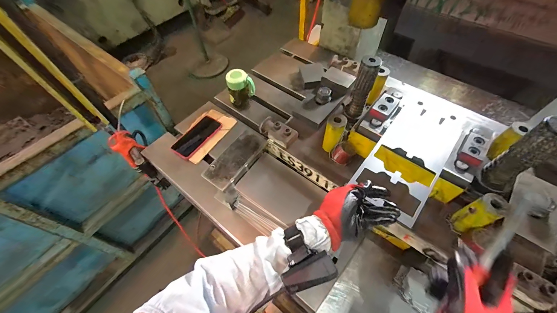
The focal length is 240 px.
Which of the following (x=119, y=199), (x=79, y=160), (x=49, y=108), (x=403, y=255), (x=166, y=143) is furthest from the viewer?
(x=49, y=108)

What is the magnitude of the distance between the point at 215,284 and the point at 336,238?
0.18 m

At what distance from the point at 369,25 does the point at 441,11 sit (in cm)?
8.1

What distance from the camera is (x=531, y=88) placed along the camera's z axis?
1460mm

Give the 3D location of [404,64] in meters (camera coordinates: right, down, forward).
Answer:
(0.674, -0.495, 1.285)

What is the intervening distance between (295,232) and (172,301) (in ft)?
0.58

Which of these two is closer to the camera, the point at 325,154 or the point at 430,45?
the point at 325,154

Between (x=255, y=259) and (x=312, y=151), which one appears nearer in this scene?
(x=255, y=259)

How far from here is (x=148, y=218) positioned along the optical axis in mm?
1416

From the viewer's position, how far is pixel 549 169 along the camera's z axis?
0.51 m

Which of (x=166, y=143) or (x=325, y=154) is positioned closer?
(x=325, y=154)

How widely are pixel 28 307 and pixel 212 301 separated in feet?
4.54

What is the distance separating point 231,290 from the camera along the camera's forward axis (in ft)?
1.03

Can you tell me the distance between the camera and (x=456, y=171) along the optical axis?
437 millimetres

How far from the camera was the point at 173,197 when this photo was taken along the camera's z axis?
1.49 m

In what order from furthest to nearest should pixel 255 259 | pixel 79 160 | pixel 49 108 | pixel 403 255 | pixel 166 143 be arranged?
pixel 49 108
pixel 79 160
pixel 166 143
pixel 403 255
pixel 255 259

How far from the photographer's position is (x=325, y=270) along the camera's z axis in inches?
12.12

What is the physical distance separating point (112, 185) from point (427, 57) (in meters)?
2.15

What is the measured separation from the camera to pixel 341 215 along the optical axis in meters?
0.36

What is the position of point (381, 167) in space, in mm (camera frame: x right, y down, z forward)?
(192, 21, 447)

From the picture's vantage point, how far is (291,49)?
3.304ft

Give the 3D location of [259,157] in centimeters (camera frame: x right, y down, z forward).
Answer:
(-4.7, 0.2, 60.1)

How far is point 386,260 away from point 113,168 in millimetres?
1098
